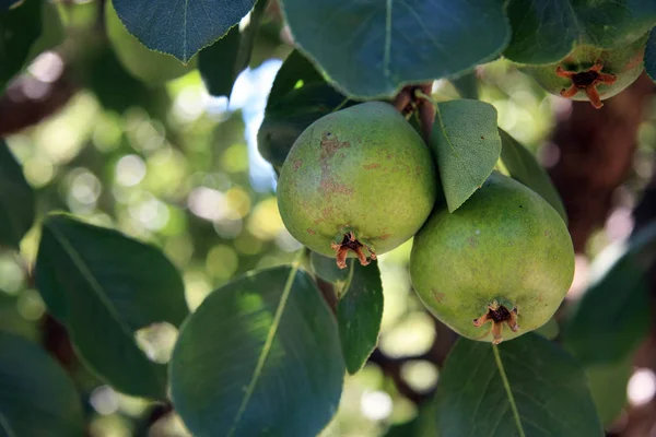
What's the z-distance of the fruit cluster from the camera? Reply in plain English.
321 mm.
Tell me the distance from the camera to the unripe pear near (493, 261). Reply in plain English.
About 322 mm.
What's the range from the camera to the point at (382, 227)? Reply in plain English.
It's roughly 321 mm from the lens.
Determine the distance from the fruit cluster near (405, 200) to the unripe pear near (493, 261). Reply in plain English.
It's about 30 mm.
